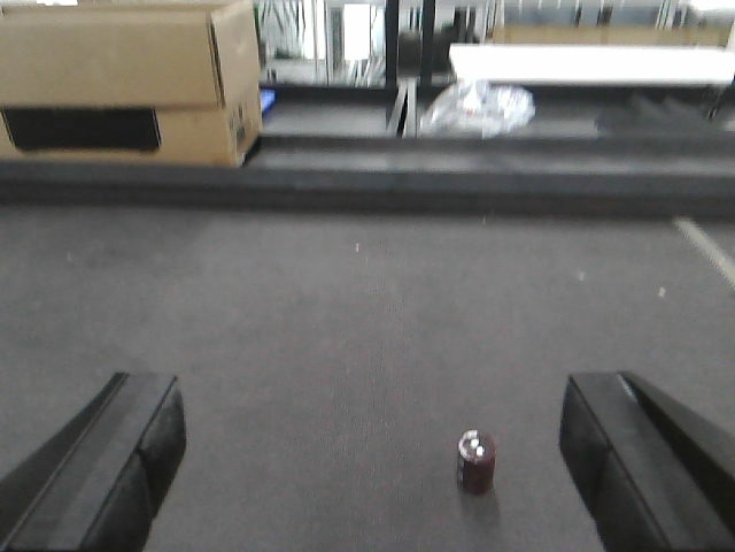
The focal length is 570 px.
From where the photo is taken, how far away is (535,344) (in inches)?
25.43

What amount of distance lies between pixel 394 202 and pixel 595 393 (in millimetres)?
822

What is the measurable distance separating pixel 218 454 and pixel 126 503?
454 mm

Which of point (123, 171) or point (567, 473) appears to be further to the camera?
point (123, 171)

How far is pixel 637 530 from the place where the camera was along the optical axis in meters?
0.080

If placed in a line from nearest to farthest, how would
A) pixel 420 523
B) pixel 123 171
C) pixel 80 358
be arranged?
pixel 420 523 < pixel 80 358 < pixel 123 171

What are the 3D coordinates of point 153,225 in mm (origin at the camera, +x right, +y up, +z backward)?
(-326, 50, -880)

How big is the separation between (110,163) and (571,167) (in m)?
0.820

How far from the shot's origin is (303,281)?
75.3 cm

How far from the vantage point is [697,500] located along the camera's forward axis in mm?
79

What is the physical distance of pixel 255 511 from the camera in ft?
1.509

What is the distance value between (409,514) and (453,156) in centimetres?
78.7

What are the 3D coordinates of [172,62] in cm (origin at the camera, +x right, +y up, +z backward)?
(-28.2, 28.7, -83.9)

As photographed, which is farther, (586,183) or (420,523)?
(586,183)

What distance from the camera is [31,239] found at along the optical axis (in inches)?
33.09

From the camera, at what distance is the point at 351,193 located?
0.897 m

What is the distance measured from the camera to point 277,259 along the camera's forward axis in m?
0.800

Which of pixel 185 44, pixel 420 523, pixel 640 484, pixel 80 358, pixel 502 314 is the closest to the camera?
pixel 640 484

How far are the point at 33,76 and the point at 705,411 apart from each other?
979mm

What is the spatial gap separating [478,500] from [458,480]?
0.072ft

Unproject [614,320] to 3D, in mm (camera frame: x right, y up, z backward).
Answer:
(302, -75, -691)

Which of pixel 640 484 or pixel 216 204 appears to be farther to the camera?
pixel 216 204

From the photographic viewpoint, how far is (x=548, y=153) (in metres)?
1.152
